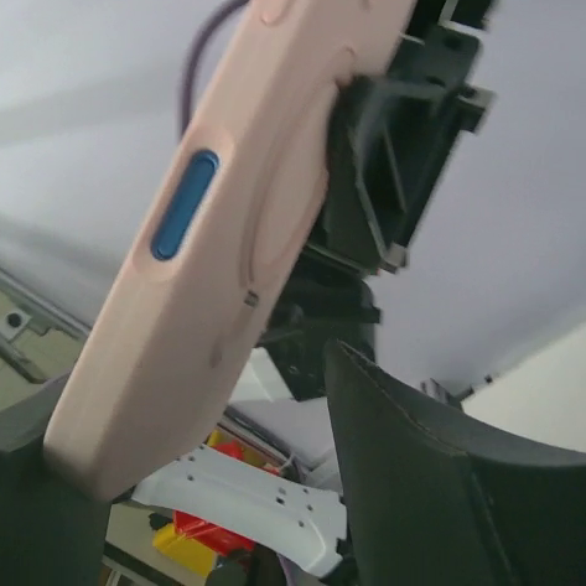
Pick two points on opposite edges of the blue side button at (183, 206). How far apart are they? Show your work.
Physical size ≈ 1.9 cm
Endpoints: (158, 259), (210, 151)
Size in the image = √((210 − 158)² + (259 − 151)²) = 120 px
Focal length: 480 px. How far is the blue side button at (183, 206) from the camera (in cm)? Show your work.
Depth = focal length × physical size ÷ size in the image = 480 × 1.9 ÷ 120 = 7.6 cm
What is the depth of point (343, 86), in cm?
11.0
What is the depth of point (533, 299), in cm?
62.4
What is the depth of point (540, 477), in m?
0.044
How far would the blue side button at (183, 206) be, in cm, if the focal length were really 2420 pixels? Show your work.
Depth = focal length × physical size ÷ size in the image = 2420 × 1.9 ÷ 120 = 38.3 cm
